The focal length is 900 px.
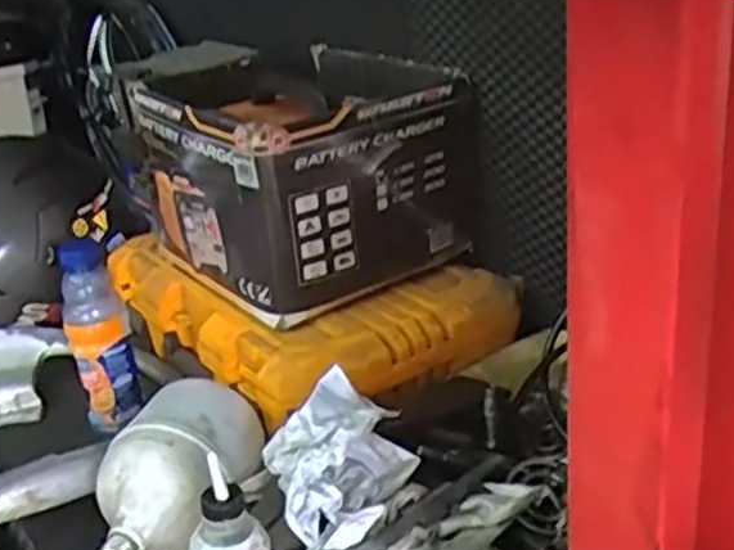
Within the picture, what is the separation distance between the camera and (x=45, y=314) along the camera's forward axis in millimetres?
1152

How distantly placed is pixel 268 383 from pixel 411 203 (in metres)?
0.249

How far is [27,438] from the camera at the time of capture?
1034 millimetres

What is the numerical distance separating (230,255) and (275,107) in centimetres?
23.7

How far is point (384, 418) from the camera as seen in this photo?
2.485 feet

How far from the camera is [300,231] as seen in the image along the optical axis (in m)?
0.866

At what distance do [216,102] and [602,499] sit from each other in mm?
835

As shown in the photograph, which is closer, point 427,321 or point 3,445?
point 427,321

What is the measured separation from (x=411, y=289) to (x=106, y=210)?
0.459 m

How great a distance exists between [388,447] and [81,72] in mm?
1228

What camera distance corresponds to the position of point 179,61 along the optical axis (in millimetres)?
1296

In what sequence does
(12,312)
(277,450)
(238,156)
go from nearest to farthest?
(277,450), (238,156), (12,312)

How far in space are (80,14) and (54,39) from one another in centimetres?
18.4

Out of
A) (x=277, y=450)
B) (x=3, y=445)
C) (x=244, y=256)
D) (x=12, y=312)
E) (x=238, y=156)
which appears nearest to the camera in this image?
(x=277, y=450)

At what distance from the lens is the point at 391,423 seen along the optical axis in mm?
763

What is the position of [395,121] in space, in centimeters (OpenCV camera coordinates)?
(2.8, -15.3, 89.5)

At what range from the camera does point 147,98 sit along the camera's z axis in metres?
1.008

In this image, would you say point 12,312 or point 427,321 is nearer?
point 427,321

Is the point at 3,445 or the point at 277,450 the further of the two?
the point at 3,445

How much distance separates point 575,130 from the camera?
1.028ft

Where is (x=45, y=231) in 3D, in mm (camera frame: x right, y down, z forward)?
(-404, -54, 1125)

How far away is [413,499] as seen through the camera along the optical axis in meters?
0.702

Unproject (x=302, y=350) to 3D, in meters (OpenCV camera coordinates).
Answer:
(-0.062, 0.073, 0.867)
